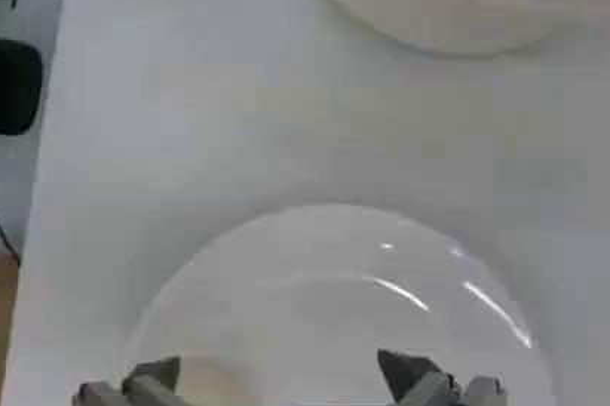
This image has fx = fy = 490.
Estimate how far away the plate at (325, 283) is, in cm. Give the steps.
Actual span ≈ 28.2 cm
Edge pixels: (182, 267), (554, 400)
Span in pixels = sqrt((554 - 182)^2 + (400 - 267)^2) = 395 px
Distance from the camera = focal length * actual span / span in pixels = 490 * 28.2 / 395 = 35.0 cm
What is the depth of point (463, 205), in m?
0.375
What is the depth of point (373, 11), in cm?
36.5
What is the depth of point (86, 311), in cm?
34.8
